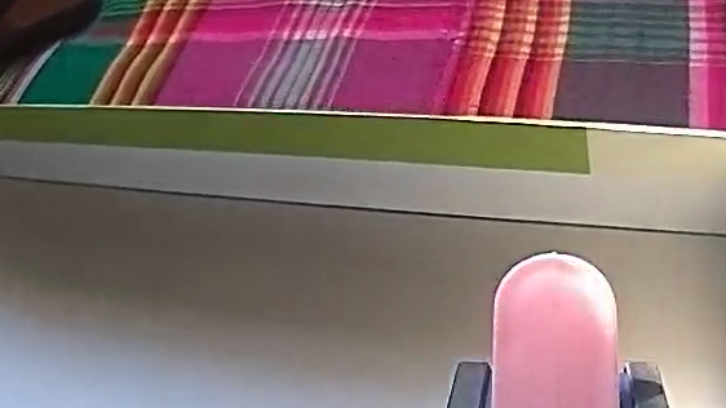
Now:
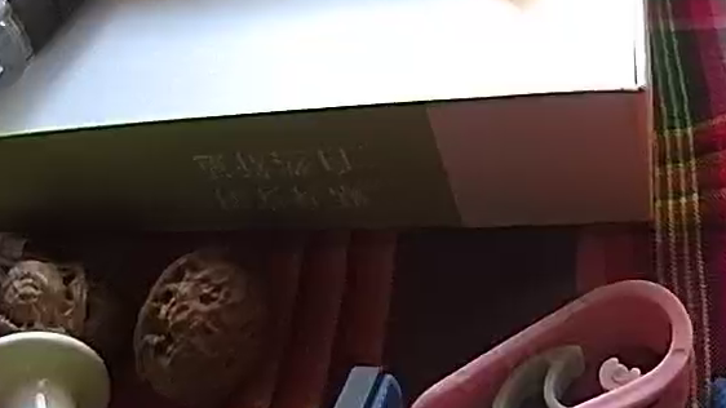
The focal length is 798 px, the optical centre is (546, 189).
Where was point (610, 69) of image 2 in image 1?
out of view
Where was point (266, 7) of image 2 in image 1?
out of view
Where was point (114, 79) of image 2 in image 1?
out of view
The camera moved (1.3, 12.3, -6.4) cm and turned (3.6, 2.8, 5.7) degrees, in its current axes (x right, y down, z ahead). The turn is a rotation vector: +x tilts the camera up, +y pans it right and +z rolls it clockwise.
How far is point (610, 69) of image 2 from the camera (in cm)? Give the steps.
In image 1: out of view, so can't triangulate
Depth by eye ≈ 18.5 cm
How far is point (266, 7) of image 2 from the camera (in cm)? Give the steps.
In image 1: out of view, so can't triangulate
Depth by eye ≈ 22.3 cm
